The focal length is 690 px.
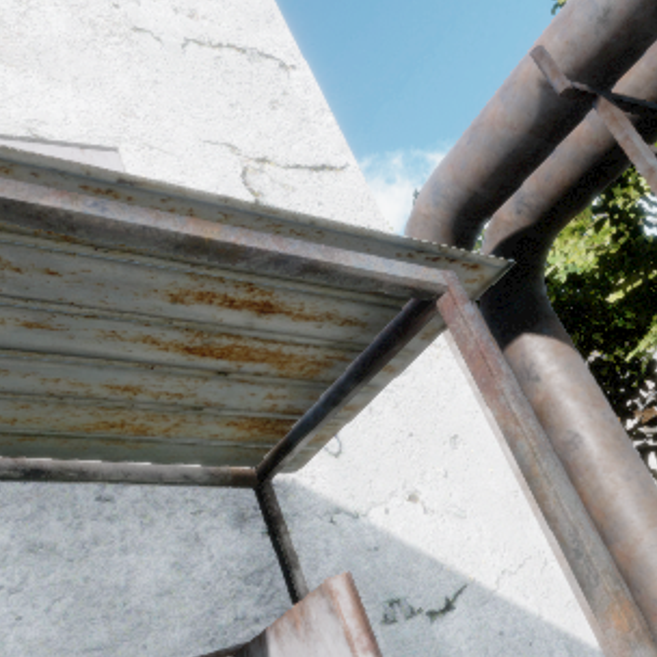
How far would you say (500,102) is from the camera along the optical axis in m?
5.11

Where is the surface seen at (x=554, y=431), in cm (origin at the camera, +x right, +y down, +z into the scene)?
(185, 89, 584)

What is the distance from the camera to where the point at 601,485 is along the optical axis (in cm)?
551

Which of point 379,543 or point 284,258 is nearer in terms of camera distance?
point 284,258

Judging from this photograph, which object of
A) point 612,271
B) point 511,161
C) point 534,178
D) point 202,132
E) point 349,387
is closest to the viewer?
point 349,387

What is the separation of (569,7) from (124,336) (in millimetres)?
3872

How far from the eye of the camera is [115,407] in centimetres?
247

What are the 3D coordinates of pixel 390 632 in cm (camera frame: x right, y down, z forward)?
(28, 142, 311)

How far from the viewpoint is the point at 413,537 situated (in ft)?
11.5

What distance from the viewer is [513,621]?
11.5ft

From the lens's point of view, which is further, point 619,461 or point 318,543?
point 619,461

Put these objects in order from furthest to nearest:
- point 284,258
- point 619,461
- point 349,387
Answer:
1. point 619,461
2. point 349,387
3. point 284,258

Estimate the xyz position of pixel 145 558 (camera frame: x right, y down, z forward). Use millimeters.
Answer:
(-768, 970, 2746)

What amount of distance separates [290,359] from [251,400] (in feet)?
0.97

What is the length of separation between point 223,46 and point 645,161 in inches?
119

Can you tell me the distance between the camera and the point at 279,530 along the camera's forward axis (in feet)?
9.82

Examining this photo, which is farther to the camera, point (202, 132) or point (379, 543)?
point (202, 132)

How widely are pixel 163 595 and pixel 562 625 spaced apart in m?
2.21

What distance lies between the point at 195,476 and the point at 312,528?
66 cm

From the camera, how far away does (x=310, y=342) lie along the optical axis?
2399 mm

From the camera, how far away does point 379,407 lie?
3943 millimetres

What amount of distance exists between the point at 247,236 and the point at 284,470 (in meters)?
1.68

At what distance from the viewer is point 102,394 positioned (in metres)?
2.38
